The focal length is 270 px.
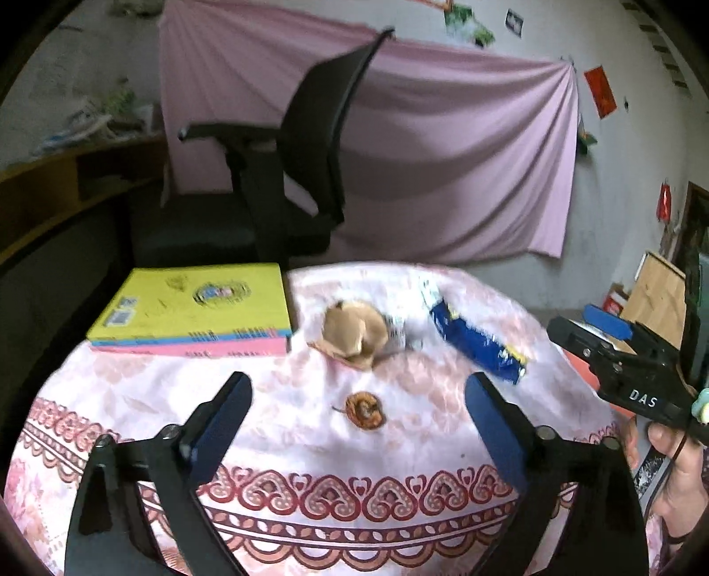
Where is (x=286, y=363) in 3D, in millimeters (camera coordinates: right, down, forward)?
(-53, 49, 199)

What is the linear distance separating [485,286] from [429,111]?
0.83 m

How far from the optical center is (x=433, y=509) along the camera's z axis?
0.370 feet

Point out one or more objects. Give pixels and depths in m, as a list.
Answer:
- pink floral tablecloth [275,399]: 0.169 m
- small brown fruit core [366,411]: 0.169 m
- crumpled brown paper bag [352,335]: 0.187 m
- yellow cover [200,310]: 0.223 m

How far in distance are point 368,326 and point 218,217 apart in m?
0.47

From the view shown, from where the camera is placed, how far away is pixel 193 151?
2.249 ft

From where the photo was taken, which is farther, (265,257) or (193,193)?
(193,193)

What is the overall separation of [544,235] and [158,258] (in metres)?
1.56

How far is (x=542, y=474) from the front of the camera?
0.05 meters

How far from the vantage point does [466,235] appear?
1.09m

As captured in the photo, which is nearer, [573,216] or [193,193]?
[193,193]

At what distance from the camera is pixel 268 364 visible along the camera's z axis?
0.640 feet

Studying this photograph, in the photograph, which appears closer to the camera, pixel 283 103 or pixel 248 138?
pixel 248 138

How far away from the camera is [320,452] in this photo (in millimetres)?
140

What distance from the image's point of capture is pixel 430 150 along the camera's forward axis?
88.8 centimetres

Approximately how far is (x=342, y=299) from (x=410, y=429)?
0.15 metres

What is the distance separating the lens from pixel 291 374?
0.19m

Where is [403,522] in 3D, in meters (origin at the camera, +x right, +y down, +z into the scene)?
(0.025, 0.118, 0.107)
